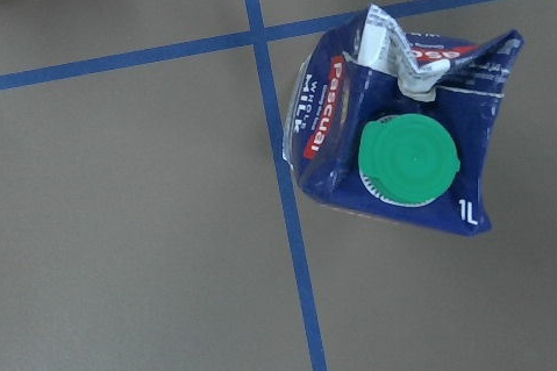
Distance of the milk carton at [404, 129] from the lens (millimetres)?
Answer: 189 millimetres
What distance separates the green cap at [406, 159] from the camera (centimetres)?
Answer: 18.9 centimetres
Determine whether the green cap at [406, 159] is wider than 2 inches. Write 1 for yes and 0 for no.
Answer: 0
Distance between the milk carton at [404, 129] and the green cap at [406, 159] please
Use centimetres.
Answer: 1.1 centimetres
